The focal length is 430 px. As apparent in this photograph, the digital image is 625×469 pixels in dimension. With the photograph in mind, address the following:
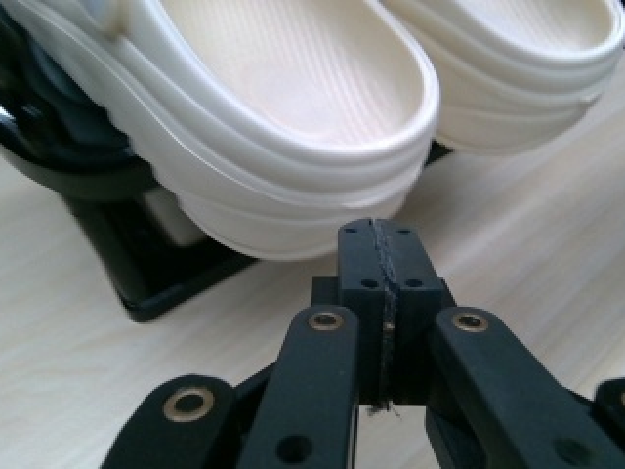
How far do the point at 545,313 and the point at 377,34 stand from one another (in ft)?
0.546

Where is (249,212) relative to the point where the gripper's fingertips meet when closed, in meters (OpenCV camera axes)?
(-0.036, -0.015, 0.023)

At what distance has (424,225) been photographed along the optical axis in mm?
275

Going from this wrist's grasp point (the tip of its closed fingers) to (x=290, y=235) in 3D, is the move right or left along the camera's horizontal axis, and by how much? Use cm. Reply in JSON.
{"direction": "left", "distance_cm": 2.4}

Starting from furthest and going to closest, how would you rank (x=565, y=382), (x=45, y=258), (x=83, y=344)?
1. (x=45, y=258)
2. (x=83, y=344)
3. (x=565, y=382)

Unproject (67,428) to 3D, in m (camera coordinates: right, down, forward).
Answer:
(-0.115, 0.092, 0.205)

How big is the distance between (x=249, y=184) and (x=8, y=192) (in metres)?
0.308

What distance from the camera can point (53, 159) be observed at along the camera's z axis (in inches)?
6.72

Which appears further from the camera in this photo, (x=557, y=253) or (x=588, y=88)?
(x=557, y=253)

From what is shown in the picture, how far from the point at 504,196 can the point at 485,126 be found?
0.135 metres

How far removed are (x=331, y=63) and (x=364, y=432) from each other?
159 millimetres

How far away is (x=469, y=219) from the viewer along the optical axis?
10.85 inches

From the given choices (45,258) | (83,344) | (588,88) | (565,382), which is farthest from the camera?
(45,258)

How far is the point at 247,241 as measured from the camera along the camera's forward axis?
0.146 metres

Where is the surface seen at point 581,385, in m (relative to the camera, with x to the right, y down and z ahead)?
(0.126, 0.071, 0.191)

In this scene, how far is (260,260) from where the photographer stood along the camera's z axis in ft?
0.887

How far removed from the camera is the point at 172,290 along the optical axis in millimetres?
244

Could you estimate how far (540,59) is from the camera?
0.144m

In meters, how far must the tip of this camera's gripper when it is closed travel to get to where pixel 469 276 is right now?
0.151

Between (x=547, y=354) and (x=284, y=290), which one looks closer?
(x=547, y=354)

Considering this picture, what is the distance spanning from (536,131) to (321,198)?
0.334 feet

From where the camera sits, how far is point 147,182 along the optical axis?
0.588 ft

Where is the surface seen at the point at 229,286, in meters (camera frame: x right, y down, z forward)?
(-0.049, 0.031, 0.256)

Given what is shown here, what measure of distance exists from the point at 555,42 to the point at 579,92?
0.095ft

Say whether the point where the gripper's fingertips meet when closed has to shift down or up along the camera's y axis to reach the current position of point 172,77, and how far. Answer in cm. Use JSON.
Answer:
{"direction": "up", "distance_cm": 5.3}

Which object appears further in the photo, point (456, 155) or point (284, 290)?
point (456, 155)

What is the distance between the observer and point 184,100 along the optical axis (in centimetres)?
12.5
